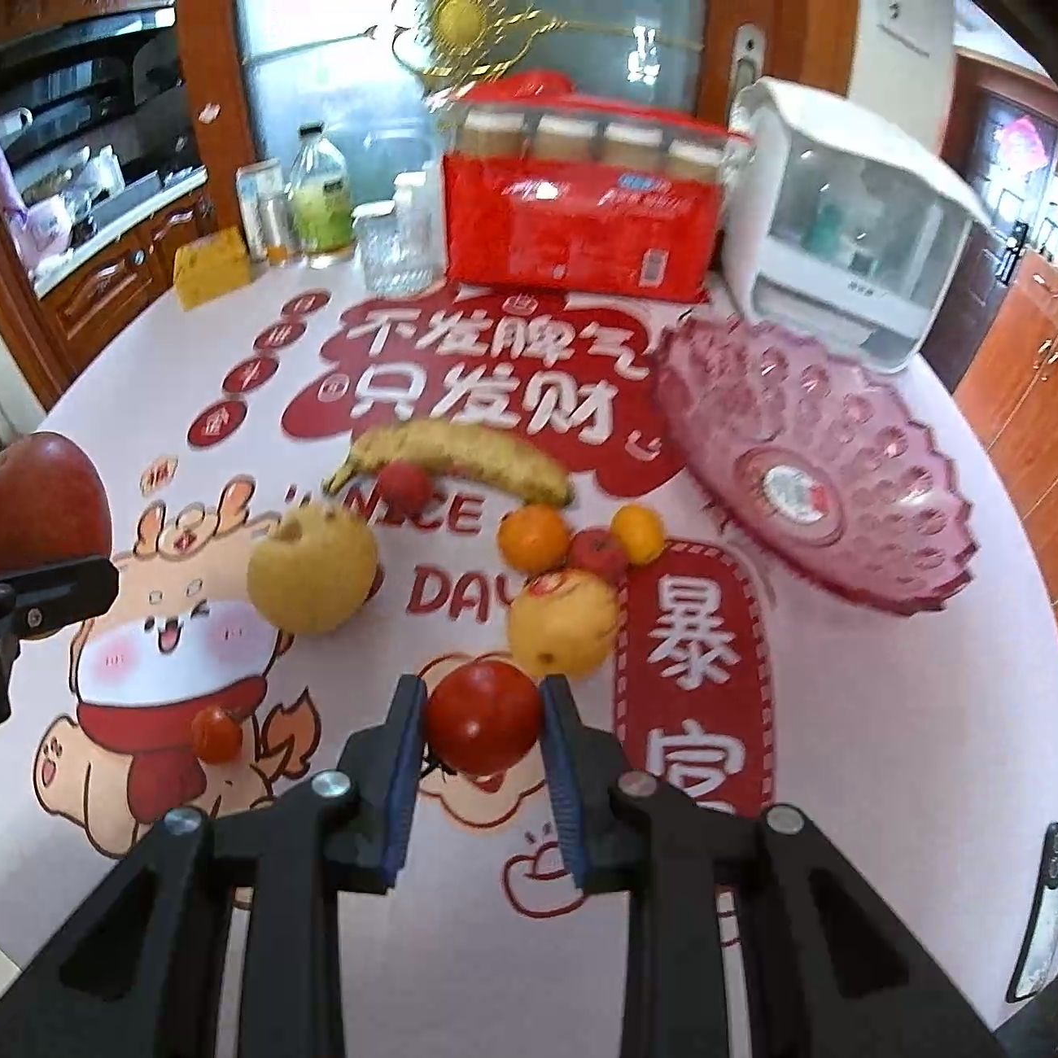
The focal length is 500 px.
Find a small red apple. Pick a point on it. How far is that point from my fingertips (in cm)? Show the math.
Where the fingertips would meet: pixel (485, 697), depth ≈ 12.9 cm
Small red apple: pixel (594, 548), depth ≈ 26.4 cm
Forward = object depth − fingertip depth = 26.4 − 12.9 = 13.5 cm
Right of the fingertips ≈ 6.0 cm
Down from the fingertips ≈ -4.3 cm
Distance = √(forward² + right² + down²) = √(13.5² + 6.0² + (-4.3)²) = 15.4 cm
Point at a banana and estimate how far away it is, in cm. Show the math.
Location: (504, 461)
Edges: (349, 454), (560, 466)
Span in pixels = √((560 − 349)² + (466 − 454)²) = 211 px
Physical span ≈ 13.5 cm
Depth = focal length × physical span / span in pixels = 500 × 13.5 / 211 = 32.0 cm
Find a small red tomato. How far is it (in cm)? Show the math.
Location: (486, 710)
Edges: (442, 759), (525, 675)
Span in pixels = √((525 − 442)² + (759 − 675)²) = 118 px
Physical span ≈ 2.7 cm
Depth = focal length × physical span / span in pixels = 500 × 2.7 / 118 = 11.4 cm
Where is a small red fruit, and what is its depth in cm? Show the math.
Location: (404, 487)
Edges: (384, 467), (426, 509)
Span in pixels = √((426 − 384)² + (509 − 467)²) = 59 px
Physical span ≈ 3.7 cm
Depth = focal length × physical span / span in pixels = 500 × 3.7 / 59 = 31.4 cm
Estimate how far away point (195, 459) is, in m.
0.349
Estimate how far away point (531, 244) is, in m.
0.426
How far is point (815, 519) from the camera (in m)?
0.305
